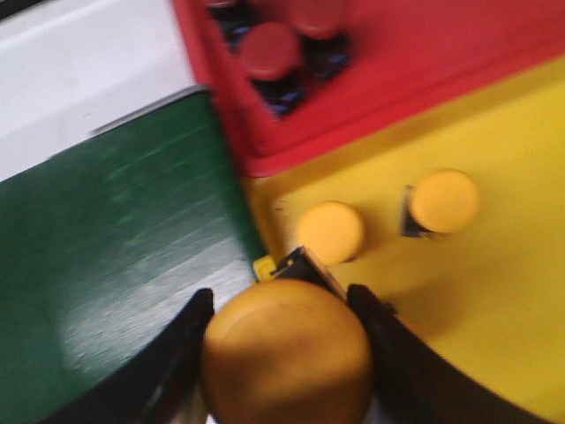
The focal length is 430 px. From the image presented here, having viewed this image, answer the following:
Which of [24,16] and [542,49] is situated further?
[24,16]

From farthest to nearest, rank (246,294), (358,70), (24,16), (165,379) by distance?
1. (24,16)
2. (358,70)
3. (246,294)
4. (165,379)

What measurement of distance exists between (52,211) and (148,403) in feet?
0.814

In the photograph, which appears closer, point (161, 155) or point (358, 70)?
point (161, 155)

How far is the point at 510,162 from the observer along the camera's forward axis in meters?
0.316

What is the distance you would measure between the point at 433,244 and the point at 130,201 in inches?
8.28

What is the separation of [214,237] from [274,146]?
0.336 ft

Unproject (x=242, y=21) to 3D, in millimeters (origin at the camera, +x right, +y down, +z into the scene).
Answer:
(-27, -131, 319)

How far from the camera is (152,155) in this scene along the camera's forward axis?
0.277m

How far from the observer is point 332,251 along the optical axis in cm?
24.6

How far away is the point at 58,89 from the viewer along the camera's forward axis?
0.370 meters

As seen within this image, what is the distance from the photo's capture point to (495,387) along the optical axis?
11.58 inches

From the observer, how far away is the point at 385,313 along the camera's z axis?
96 millimetres

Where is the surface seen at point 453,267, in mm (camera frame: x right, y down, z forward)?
(123, 46, 309)

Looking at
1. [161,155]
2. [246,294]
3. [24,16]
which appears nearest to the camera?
[246,294]

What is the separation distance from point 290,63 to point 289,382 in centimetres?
22.0

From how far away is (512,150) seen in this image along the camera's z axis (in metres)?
0.317

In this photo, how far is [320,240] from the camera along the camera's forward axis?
247mm

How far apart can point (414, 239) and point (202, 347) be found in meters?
0.252

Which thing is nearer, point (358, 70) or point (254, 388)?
point (254, 388)

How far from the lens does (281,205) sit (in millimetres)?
327

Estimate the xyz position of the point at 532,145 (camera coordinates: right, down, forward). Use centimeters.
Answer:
(18.3, -4.1, 31.6)
